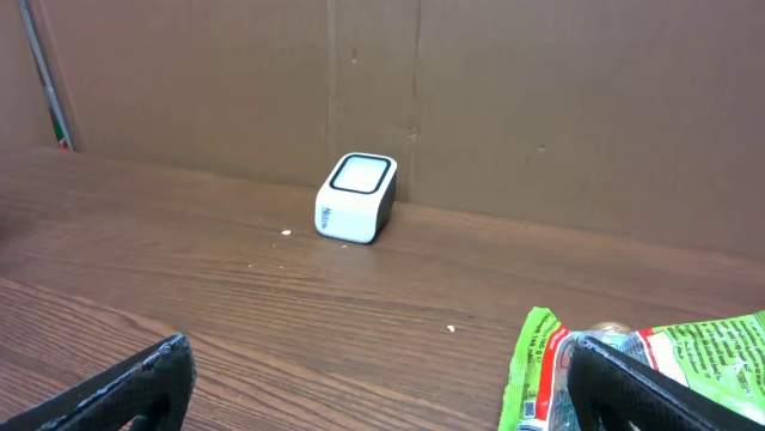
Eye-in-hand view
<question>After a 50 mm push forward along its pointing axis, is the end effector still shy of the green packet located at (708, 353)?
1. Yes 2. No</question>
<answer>1.</answer>
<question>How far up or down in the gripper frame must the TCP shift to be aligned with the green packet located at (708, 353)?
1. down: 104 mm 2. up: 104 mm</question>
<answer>1.</answer>
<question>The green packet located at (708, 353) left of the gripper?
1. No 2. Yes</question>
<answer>1.</answer>
